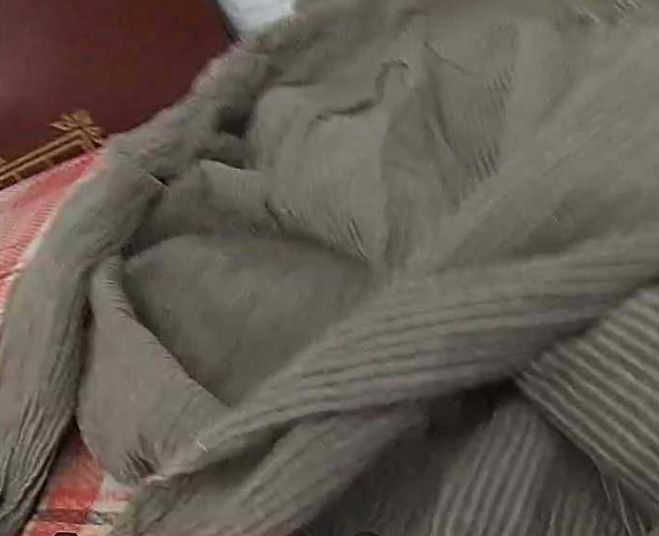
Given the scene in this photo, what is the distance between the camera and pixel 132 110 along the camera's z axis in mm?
598

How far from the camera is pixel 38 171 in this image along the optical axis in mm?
668

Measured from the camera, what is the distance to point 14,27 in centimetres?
56.4

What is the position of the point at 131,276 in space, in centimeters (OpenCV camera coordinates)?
(-9.1, 0.3, 32.0)

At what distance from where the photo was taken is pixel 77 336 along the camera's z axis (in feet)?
0.976

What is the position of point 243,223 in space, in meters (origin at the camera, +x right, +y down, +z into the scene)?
(-0.039, -0.021, 0.328)

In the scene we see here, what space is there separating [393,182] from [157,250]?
0.385 ft

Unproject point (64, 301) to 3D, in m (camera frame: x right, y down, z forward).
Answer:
(-0.117, 0.013, 0.302)

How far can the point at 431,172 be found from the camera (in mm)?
295

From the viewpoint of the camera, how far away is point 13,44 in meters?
0.577

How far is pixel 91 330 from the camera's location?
11.78 inches

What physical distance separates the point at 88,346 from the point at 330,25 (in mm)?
248

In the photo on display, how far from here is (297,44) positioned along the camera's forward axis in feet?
1.395

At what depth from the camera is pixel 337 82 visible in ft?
1.323
